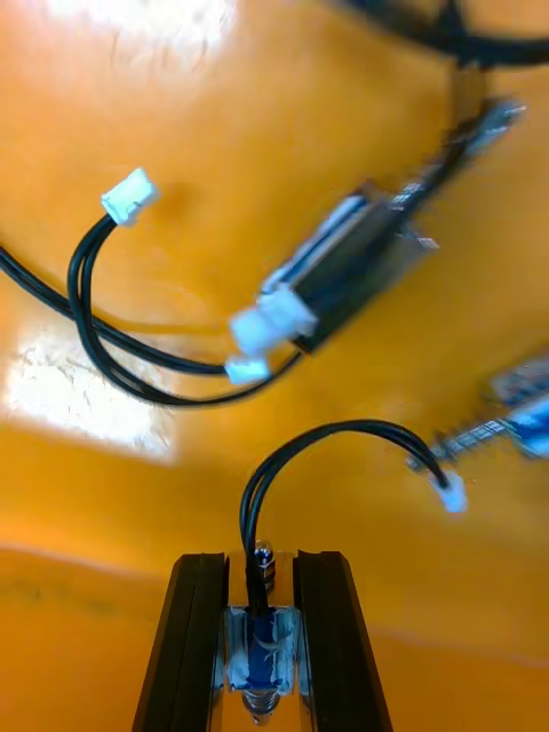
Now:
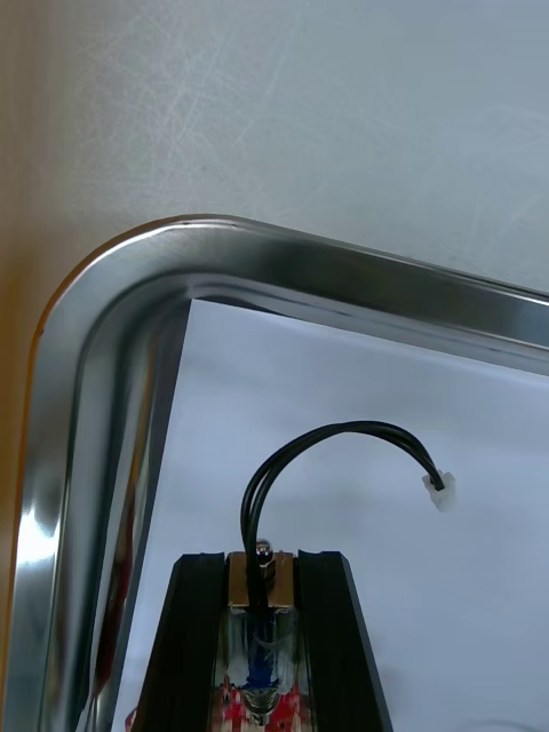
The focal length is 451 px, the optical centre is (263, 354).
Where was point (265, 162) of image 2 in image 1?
out of view
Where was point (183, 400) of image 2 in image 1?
out of view
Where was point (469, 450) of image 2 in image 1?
out of view
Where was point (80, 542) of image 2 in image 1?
out of view
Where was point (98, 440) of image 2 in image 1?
out of view
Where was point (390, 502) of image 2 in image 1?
out of view
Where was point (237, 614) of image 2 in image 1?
moved
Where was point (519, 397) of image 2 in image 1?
out of view
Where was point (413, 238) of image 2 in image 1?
out of view
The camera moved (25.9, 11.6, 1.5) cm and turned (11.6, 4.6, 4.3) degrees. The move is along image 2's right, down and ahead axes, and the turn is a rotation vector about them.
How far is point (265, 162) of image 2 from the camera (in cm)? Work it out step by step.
In image 1: out of view, so can't triangulate
Depth ≈ 11.4 cm
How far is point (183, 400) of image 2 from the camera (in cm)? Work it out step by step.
In image 1: out of view, so can't triangulate
Depth ≈ 13.0 cm
